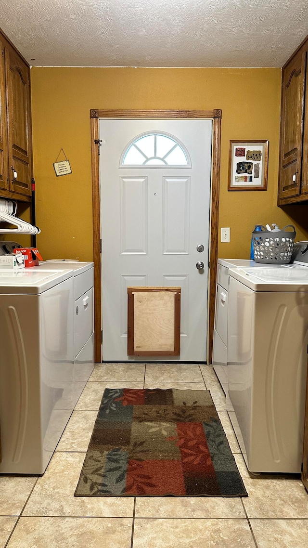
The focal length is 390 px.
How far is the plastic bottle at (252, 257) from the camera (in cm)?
304.7
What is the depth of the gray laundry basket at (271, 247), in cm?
270.5
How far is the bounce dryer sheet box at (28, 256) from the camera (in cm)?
256.2
